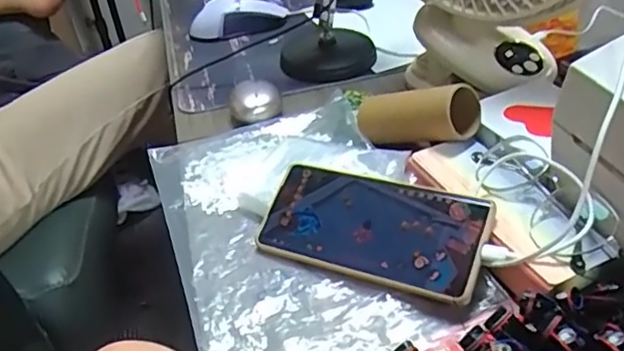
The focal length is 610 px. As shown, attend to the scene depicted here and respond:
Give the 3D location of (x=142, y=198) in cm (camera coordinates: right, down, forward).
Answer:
(-46.9, 6.4, 168.0)

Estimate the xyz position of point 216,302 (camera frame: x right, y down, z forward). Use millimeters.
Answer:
(-66, 88, 420)

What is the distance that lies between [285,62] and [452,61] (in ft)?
0.662

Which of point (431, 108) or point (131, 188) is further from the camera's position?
point (131, 188)

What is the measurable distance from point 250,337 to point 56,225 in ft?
2.576

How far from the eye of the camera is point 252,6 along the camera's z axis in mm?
768

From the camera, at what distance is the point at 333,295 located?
0.416 meters

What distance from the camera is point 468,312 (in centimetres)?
38.8

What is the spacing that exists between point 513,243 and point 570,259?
4.3cm

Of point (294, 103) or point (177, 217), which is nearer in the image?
point (177, 217)

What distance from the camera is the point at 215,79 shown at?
0.675 metres

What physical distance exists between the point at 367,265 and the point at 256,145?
198 mm

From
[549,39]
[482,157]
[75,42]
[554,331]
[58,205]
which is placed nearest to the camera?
[554,331]

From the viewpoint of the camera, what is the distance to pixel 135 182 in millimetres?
1670

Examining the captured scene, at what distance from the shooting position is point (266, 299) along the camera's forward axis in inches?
16.48

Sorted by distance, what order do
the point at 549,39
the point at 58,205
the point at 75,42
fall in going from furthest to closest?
the point at 75,42, the point at 58,205, the point at 549,39

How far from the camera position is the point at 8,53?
4.283 feet

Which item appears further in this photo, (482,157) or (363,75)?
(363,75)

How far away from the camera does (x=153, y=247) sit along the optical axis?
1270 mm

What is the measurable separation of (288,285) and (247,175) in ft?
0.409

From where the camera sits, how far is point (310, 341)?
388mm

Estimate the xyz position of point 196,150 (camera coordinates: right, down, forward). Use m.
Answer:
(-0.108, -0.023, 0.566)

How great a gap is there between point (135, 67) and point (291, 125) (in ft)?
2.127
